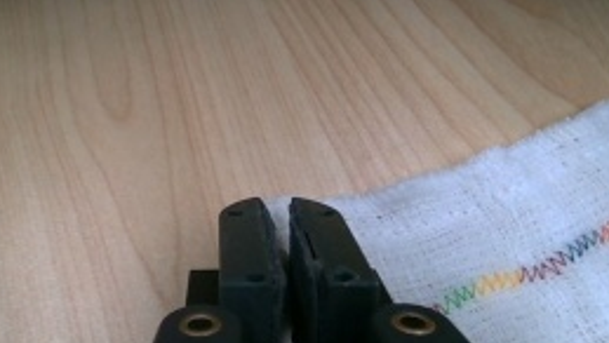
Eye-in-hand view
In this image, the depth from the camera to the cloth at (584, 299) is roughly 10.3 cm.
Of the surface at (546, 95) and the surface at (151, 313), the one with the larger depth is the surface at (546, 95).
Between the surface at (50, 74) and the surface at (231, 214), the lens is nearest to the surface at (231, 214).
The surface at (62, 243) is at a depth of 10.7 cm.
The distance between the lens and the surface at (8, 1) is 13.4 cm.
